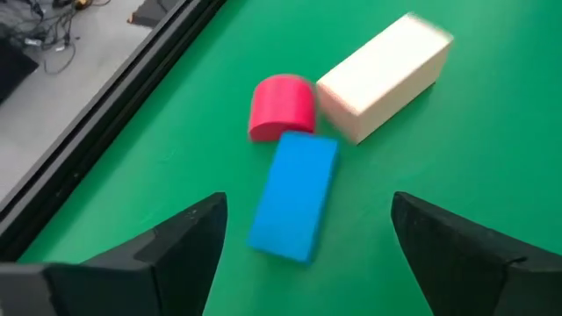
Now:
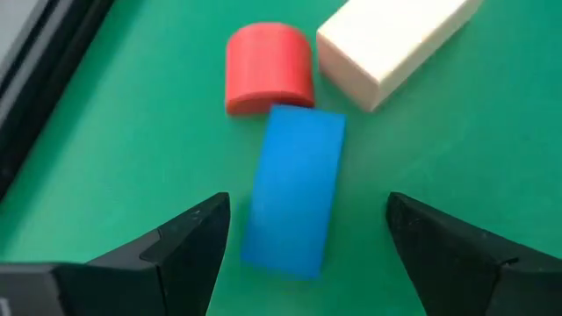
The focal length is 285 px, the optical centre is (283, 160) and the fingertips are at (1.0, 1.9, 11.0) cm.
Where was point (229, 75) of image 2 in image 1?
[254, 110]
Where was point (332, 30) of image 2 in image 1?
[329, 77]
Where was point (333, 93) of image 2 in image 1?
[330, 128]
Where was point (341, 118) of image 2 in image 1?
[334, 142]
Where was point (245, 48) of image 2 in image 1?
[267, 92]
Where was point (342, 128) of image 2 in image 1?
[334, 150]
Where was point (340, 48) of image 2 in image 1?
[332, 90]
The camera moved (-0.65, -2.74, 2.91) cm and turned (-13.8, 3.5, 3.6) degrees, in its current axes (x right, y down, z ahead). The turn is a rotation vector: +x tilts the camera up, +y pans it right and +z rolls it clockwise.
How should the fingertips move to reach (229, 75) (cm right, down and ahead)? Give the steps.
Match in image 1: (254, 110)
Lens distortion: small
Corrected for the turn = (254, 110) rotated by (13.8, -3.5, -3.6) degrees = (228, 37)
Disparity in y = 37 - 75 = -38 px
Pixels from centre = 37 - 160 = -123 px
Depth = (focal length * move down - pixels from centre * move ahead) / disparity = (285 * (-2.74) - (-123) * 2.91) / (-38) = (-780.9 - (-357.93)) / (-38) = -422.97 / (-38) = 11.1 cm
Right of the camera = (x - centre x) * depth / focal length = (229 - 283) * 11.1 / 285 = -2.1 cm
Down from the camera = (y - centre y) * depth / focal length = (75 - 160) * 11.1 / 285 = -3.3 cm
Offset = (right, down, depth) - fingertips = (-2.1, -3.3, 11.1) - (1.0, 1.9, 11.0) = (-3.1, -5.2, 0.1) cm
If I closed now, would that point be between the fingertips? no
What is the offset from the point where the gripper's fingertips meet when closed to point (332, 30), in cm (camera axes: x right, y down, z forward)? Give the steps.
Match in image 1: (329, 77)
Lens distortion: small
Corrected for the turn = (329, 77) rotated by (13.8, -3.5, -3.6) degrees = (307, -6)
Disparity in y = -6 - 30 = -36 px
Pixels from centre = -6 - 160 = -166 px
Depth = (focal length * move down - pixels from centre * move ahead) / disparity = (285 * (-2.74) - (-166) * 2.91) / (-36) = (-780.9 - (-483.06)) / (-36) = -297.84 / (-36) = 8.3 cm
Right of the camera = (x - centre x) * depth / focal length = (332 - 283) * 8.3 / 285 = 1.4 cm
Down from the camera = (y - centre y) * depth / focal length = (30 - 160) * 8.3 / 285 = -3.8 cm
Offset = (right, down, depth) - fingertips = (1.4, -3.8, 8.3) - (1.0, 1.9, 11.0) = (0.4, -5.7, -2.7) cm
If I closed now, would that point be between the fingertips? no
